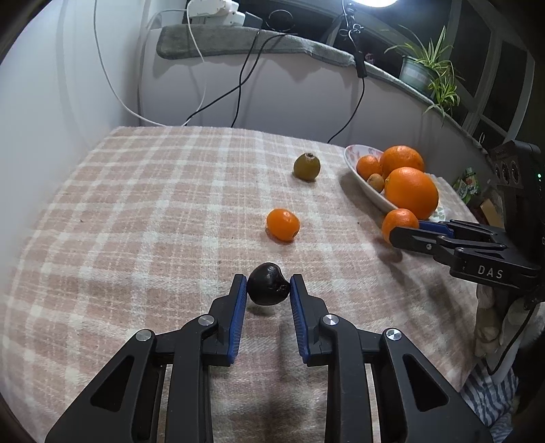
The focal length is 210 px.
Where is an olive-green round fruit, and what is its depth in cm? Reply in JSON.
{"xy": [307, 165], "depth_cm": 23.3}
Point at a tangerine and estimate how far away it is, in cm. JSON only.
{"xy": [282, 223], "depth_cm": 16.6}
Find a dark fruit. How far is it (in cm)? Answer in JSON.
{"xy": [267, 288], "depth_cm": 11.2}
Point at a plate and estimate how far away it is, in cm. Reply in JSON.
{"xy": [354, 151], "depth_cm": 28.3}
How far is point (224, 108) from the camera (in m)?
0.420
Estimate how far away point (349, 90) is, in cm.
40.3
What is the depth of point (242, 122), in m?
0.452
